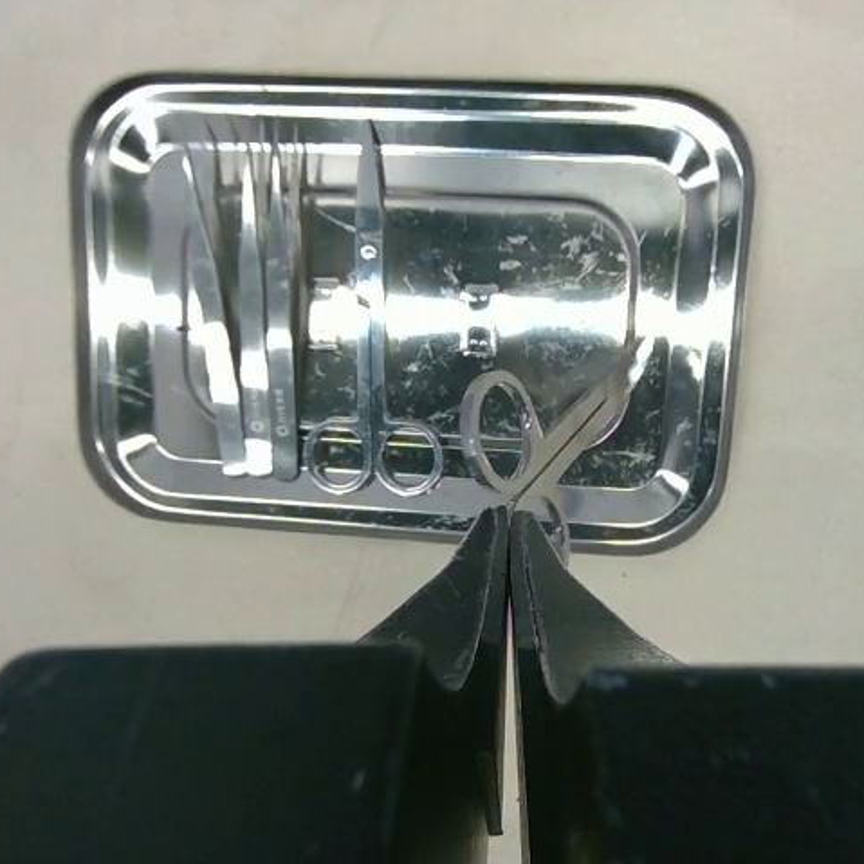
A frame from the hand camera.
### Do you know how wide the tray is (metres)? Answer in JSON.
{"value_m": 0.163}

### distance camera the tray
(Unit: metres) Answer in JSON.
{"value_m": 0.257}

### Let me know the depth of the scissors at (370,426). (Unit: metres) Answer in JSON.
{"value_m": 0.272}

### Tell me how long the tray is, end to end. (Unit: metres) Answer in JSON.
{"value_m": 0.249}

